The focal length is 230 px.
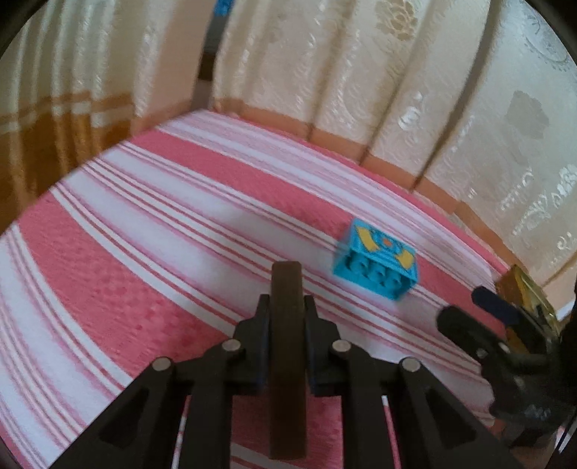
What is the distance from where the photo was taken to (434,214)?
0.33 meters

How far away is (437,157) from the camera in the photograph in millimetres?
283

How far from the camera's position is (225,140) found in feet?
0.90

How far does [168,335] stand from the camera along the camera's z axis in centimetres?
10.3

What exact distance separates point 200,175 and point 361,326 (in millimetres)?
194

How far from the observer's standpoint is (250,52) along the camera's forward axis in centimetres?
27.2

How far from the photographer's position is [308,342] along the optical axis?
3.20 inches

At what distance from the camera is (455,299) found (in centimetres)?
19.6

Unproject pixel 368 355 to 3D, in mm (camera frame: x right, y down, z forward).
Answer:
(29, 43, 70)

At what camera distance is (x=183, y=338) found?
0.344ft

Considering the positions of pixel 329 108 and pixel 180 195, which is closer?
pixel 180 195

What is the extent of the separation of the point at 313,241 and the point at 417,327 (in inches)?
4.57

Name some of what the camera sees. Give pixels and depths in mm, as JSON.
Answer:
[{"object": "dark brown flat bar", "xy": [287, 358], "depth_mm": 86}]

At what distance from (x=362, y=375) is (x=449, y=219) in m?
0.40

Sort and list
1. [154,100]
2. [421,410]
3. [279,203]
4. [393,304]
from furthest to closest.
[154,100] → [279,203] → [393,304] → [421,410]

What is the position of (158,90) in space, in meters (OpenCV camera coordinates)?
(-0.176, -0.200, 0.230)

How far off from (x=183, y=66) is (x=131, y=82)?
0.20 metres
